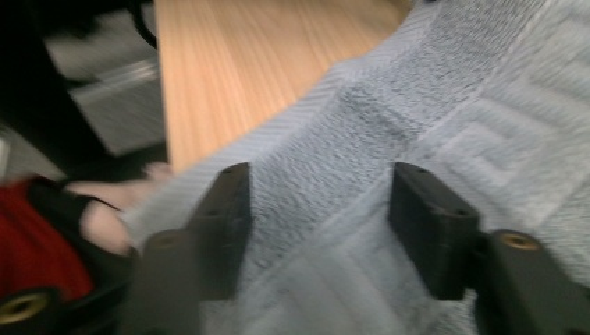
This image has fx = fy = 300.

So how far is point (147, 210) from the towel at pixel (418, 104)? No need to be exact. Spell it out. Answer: One hundred thirty millimetres.
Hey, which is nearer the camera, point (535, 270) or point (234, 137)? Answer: Point (535, 270).
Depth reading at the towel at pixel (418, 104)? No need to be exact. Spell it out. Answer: One hundred forty-seven millimetres.
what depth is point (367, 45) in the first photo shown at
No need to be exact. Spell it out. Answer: One hundred sixty-six millimetres.
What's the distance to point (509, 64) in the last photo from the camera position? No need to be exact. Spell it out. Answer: One hundred thirty-seven millimetres.
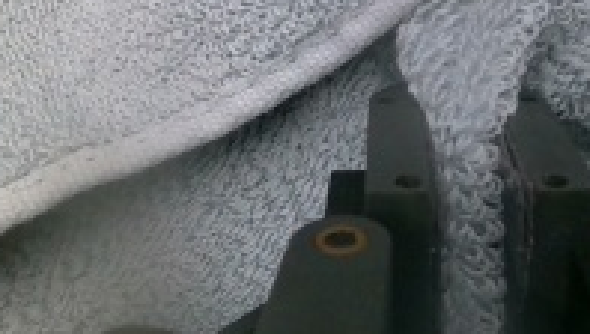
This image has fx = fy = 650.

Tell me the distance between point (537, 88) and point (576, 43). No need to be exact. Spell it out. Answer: Ten millimetres.
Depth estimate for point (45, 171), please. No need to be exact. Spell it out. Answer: One hundred sixteen millimetres.
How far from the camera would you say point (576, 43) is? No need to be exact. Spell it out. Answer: One hundred three millimetres.
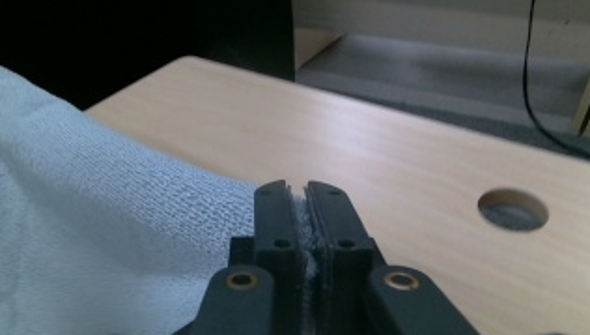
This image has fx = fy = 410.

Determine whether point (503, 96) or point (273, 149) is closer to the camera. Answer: Point (273, 149).
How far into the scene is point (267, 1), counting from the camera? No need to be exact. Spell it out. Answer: One thousand three hundred eleven millimetres.
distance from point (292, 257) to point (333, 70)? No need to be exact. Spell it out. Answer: One thousand nine hundred thirteen millimetres.
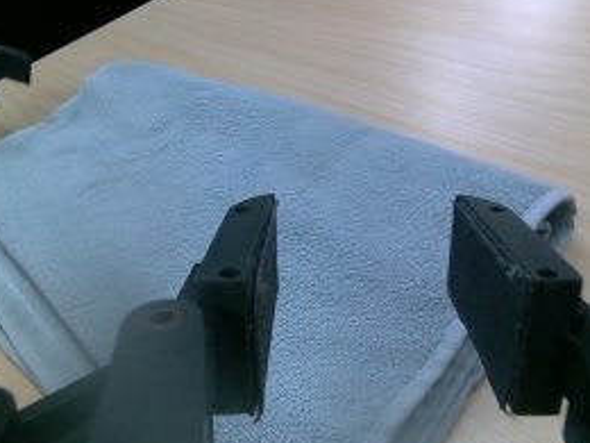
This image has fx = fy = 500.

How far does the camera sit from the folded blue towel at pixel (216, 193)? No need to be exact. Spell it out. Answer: Three hundred three millimetres.
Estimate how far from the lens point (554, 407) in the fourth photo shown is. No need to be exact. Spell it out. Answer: Seventy-three millimetres.
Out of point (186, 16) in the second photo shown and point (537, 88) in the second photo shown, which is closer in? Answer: Point (537, 88) in the second photo shown.
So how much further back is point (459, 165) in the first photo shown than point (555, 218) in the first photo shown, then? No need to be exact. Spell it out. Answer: Twenty-one millimetres.
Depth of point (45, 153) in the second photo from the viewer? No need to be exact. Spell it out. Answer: One hundred eighteen millimetres.
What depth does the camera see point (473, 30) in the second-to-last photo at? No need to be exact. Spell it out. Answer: One thousand three hundred seventy-six millimetres.
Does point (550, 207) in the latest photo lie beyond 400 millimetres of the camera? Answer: Nope.
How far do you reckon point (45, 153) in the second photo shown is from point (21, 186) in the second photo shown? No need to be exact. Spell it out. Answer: Seven millimetres.
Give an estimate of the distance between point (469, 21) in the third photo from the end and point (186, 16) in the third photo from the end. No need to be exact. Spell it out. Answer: Fifty-six millimetres.
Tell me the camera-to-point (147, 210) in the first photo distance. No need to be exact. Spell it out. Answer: One hundred nineteen millimetres.
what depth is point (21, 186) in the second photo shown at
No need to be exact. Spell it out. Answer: One hundred fifteen millimetres.
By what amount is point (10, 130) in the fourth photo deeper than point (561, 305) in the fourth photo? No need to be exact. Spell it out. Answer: Three hundred ninety-seven millimetres.
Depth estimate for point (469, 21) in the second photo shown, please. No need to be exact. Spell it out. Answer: One hundred eleven millimetres.
